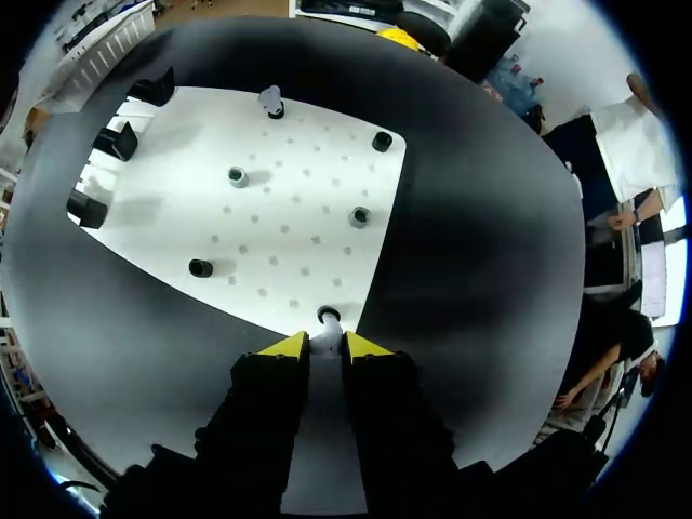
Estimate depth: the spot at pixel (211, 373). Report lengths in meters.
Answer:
About 0.123 m.
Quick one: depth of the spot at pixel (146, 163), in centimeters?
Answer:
The spot at pixel (146, 163) sits about 12.7 cm away.
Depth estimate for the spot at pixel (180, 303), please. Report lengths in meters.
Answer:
0.126 m, roughly.
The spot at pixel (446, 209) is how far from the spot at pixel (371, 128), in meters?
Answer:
Somewhere around 0.085 m.
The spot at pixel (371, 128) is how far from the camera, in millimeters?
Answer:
155 mm, roughly.
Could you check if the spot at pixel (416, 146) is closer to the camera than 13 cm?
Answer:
no
